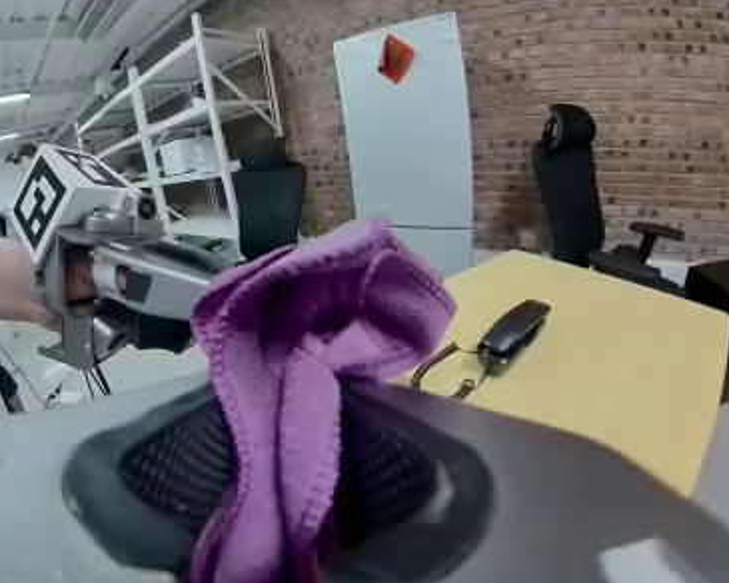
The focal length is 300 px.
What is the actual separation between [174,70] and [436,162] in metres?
1.928

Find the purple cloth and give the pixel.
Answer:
[306,354]

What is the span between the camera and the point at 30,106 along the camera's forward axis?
2.099 meters

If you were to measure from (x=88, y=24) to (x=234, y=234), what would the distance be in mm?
2372

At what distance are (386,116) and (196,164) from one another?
4.669 ft

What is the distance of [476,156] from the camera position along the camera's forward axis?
1.553 m

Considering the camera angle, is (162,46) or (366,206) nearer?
(366,206)

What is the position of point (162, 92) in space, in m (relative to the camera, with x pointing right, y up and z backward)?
(-1.757, 1.780, -1.932)

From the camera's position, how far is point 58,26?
114.1 cm

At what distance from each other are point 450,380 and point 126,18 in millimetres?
3186

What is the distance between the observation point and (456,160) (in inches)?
42.89

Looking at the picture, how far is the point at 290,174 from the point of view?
4.511 ft

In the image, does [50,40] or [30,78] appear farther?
[30,78]

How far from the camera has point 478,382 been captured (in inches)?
18.10

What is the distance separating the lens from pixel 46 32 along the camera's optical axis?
1013 millimetres

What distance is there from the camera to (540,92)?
1.266 m

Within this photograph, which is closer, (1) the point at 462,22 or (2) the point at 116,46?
(1) the point at 462,22

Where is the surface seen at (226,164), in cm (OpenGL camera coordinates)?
(-76.8, 71.8, -149.3)
